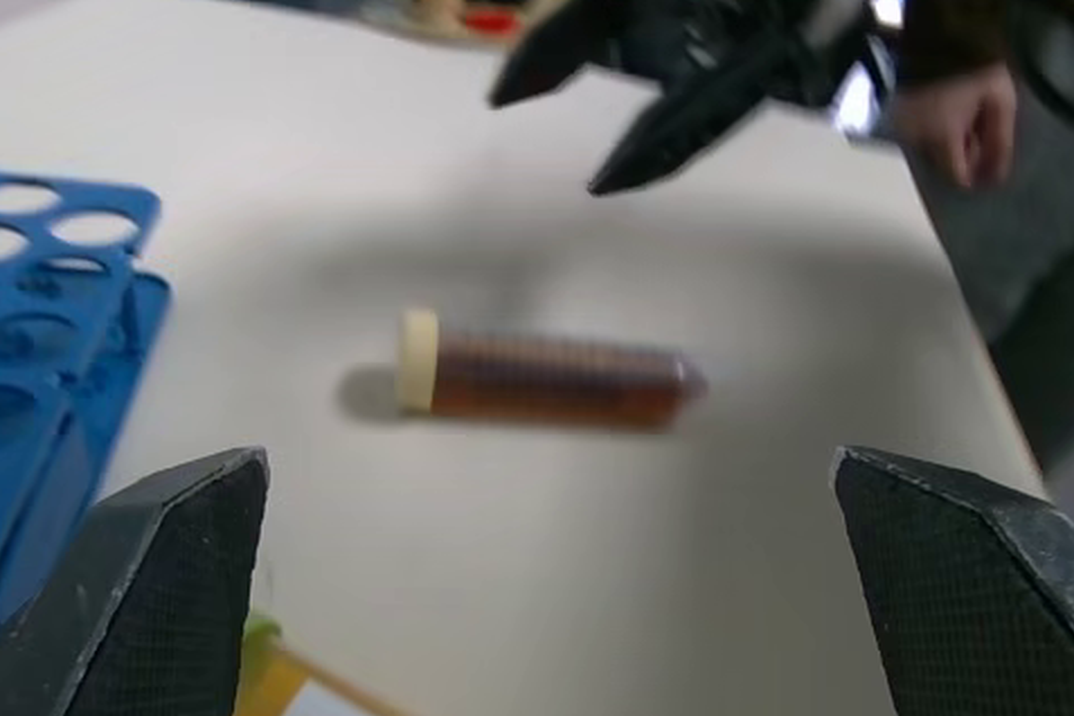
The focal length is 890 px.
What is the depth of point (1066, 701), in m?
0.062
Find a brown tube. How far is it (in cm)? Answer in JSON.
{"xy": [458, 374], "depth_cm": 30.1}
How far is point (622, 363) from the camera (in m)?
0.311
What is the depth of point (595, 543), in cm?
26.6
